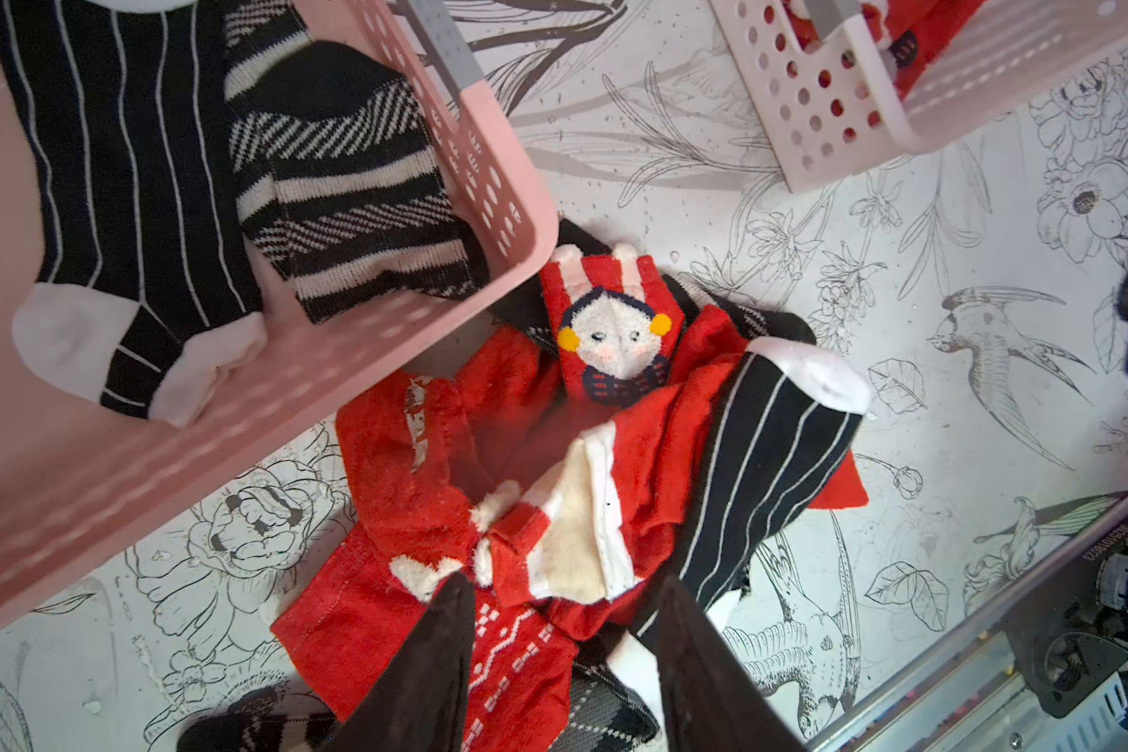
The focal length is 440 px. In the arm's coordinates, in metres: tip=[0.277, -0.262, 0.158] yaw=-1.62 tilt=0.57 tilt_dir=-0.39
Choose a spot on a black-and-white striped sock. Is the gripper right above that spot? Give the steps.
Black-and-white striped sock: at (138, 320)
Where the gripper would land: (532, 519)
Offset right in the picture ≈ -0.166 m
Offset up in the picture ≈ 0.071 m
Picture right, in the arm's axes = (cos(yaw), sin(yaw)) = (cos(-1.62), sin(-1.62)) = (-0.049, -0.999)
Picture up, in the arm's axes = (-sin(yaw), cos(yaw)) = (0.999, -0.049)
Move = offset right × picture right + offset up × picture up = -0.166 × (-0.049, -0.999) + 0.071 × (0.999, -0.049) = (0.079, 0.162) m
New position = tip + move = (0.277, -0.262) + (0.079, 0.162) = (0.356, -0.100) m
Length of the move = √(0.079² + 0.162²) = 0.180 m
Lined up (within 0.02 m)? 0.180 ≥ 0.02, so no
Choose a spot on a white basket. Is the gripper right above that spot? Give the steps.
White basket: at (839, 124)
Where the gripper would land: (532, 519)
Offset right in the picture ≈ 0.159 m
Offset up in the picture ≈ 0.166 m
Picture right, in the arm's axes = (cos(yaw), sin(yaw)) = (cos(-1.62), sin(-1.62)) = (-0.049, -0.999)
Picture up, in the arm's axes = (-sin(yaw), cos(yaw)) = (0.999, -0.049)
Move = offset right × picture right + offset up × picture up = 0.159 × (-0.049, -0.999) + 0.166 × (0.999, -0.049) = (0.158, -0.167) m
New position = tip + move = (0.277, -0.262) + (0.158, -0.167) = (0.435, -0.429) m
Length of the move = √(0.158² + (-0.167)²) = 0.230 m
Lined up (within 0.02 m)? 0.230 ≥ 0.02, so no
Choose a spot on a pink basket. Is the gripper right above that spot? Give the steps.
Pink basket: at (76, 478)
Where the gripper would land: (532, 519)
Offset right in the picture ≈ -0.195 m
Offset up in the picture ≈ 0.004 m
Picture right, in the arm's axes = (cos(yaw), sin(yaw)) = (cos(-1.62), sin(-1.62)) = (-0.049, -0.999)
Picture up, in the arm's axes = (-sin(yaw), cos(yaw)) = (0.999, -0.049)
Move = offset right × picture right + offset up × picture up = -0.195 × (-0.049, -0.999) + 0.004 × (0.999, -0.049) = (0.014, 0.195) m
New position = tip + move = (0.277, -0.262) + (0.014, 0.195) = (0.291, -0.067) m
Length of the move = √(0.014² + 0.195²) = 0.196 m
Lined up (within 0.02 m)? 0.196 ≥ 0.02, so no
